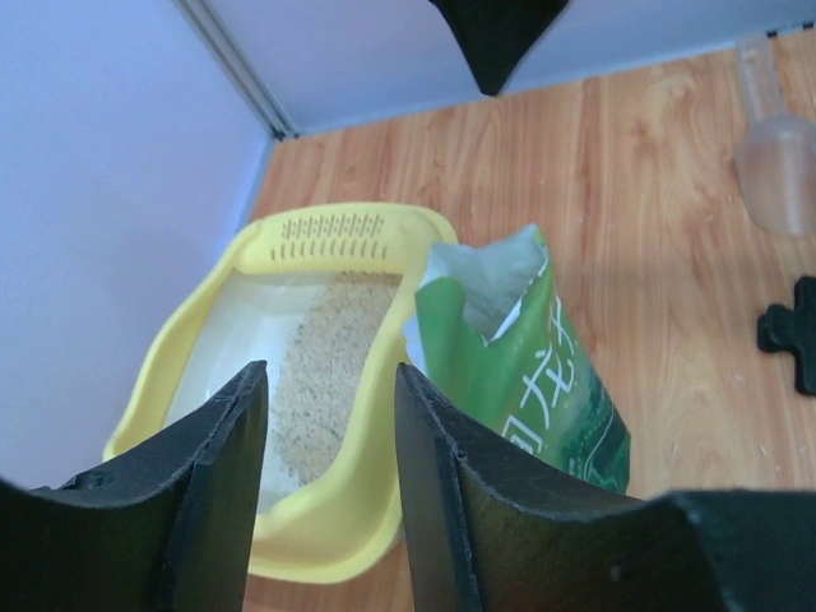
How far should the hand move laterally to line up with the green bag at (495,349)?
a. right: 0.08 metres
b. left: 0.08 metres

a.

How far away from the viewer does the litter box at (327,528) sit?
a. 0.38 metres
b. 0.18 metres

a.

